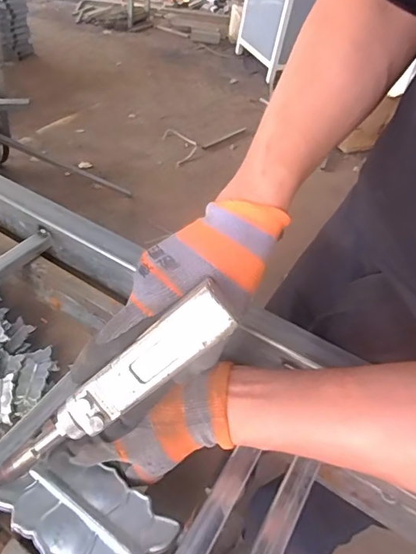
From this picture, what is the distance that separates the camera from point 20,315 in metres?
1.396

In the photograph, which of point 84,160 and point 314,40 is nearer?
point 314,40

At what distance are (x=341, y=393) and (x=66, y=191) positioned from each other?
2.044 metres

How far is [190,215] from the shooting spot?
213.0cm

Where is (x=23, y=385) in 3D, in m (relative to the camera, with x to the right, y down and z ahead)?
(-0.545, 0.316, 1.268)

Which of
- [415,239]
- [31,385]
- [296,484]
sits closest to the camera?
[415,239]

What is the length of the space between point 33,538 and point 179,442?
12.8cm

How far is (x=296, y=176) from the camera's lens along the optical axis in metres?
0.351

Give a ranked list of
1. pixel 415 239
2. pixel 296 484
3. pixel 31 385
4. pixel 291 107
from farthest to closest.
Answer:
pixel 31 385 → pixel 296 484 → pixel 291 107 → pixel 415 239

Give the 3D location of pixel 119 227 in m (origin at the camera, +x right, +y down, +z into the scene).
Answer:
(-0.408, -0.230, 1.978)

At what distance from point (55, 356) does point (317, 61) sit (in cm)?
123.9

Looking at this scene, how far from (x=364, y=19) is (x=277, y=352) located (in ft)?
0.997

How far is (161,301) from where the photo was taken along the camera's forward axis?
32.0 cm

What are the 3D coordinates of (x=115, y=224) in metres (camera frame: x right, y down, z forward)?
(-0.432, -0.245, 2.006)

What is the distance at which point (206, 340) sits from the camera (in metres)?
0.296

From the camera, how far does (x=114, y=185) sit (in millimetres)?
2234

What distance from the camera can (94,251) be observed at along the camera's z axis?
1.771ft

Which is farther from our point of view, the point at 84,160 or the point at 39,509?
the point at 84,160

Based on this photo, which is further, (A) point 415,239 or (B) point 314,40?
(B) point 314,40

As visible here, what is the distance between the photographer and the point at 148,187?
2253mm

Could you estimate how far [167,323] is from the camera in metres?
0.295

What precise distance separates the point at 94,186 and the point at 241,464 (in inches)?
78.53

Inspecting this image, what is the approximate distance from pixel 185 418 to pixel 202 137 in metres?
2.592
